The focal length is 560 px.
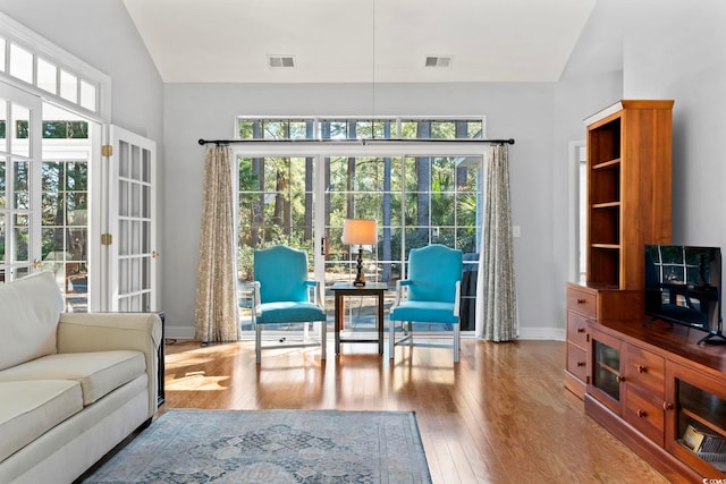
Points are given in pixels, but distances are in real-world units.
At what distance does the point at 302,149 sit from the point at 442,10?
1947 mm

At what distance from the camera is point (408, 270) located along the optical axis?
556cm

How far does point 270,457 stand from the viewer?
2.73 m

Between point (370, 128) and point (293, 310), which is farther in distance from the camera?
point (370, 128)

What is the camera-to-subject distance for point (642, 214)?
363 cm

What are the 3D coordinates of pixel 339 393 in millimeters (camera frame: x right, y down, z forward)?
(-161, 1053, 3908)

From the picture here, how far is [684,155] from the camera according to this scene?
12.0ft

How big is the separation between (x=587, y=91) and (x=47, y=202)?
231 inches

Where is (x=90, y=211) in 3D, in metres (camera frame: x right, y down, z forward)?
(-2.27, -0.25, 4.69)

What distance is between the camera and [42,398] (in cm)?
219

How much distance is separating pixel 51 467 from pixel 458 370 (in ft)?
10.4

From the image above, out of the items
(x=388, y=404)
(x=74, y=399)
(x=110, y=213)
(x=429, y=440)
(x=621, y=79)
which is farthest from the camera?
(x=621, y=79)

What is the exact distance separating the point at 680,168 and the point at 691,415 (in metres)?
1.91

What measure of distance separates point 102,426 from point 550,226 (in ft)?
15.6

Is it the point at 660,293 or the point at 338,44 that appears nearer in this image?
the point at 660,293

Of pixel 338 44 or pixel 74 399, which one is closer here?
pixel 74 399

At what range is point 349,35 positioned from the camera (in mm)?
5449

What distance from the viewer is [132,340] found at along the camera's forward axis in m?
3.10

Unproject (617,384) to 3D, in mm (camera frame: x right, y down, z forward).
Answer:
(1429, 802, 3164)

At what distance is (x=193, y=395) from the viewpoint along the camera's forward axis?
3.88m

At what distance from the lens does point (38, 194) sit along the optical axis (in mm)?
3736

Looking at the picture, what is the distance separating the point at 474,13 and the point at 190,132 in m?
3.15

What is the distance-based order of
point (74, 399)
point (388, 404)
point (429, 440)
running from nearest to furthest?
1. point (74, 399)
2. point (429, 440)
3. point (388, 404)
